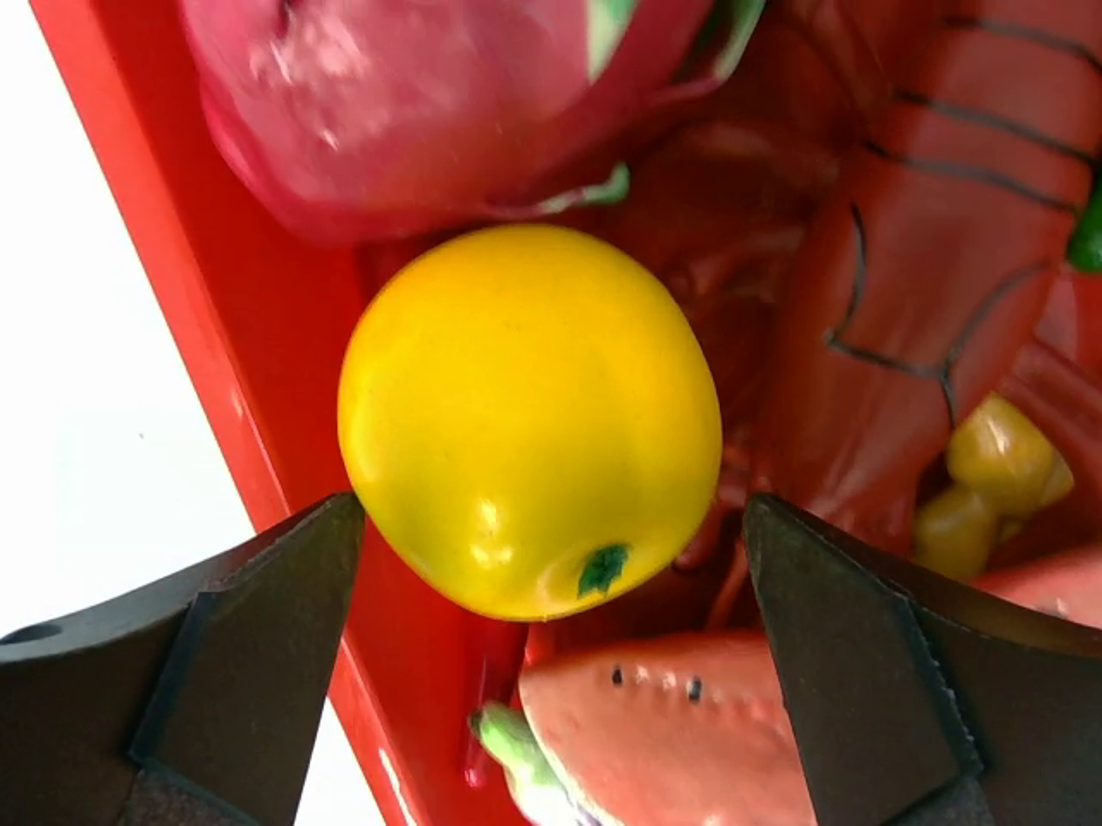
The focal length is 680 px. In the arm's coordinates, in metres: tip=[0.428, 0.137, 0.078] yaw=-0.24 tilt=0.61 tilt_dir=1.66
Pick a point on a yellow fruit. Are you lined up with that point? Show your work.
Yellow fruit: at (529, 405)
Going straight down, the gripper lands at: (549, 508)
Error right in the image ≈ 0.003 m
Error up in the image ≈ 0.030 m
Image right, in the arm's axes = (cos(yaw), sin(yaw)) = (cos(-0.24), sin(-0.24)) = (0.971, -0.238)
Image up, in the arm's axes = (-sin(yaw), cos(yaw)) = (0.238, 0.971)
Move = error right · image right + error up · image up = 0.003 · (0.971, -0.238) + 0.030 · (0.238, 0.971) = (0.010, 0.028) m
Target = tip + move = (0.428, 0.137) + (0.010, 0.028) = (0.438, 0.165) m
Distance to move = √(0.010² + 0.028²) = 0.030 m
Lined up (within 0.02 m)? 0.030 ≥ 0.02, so no
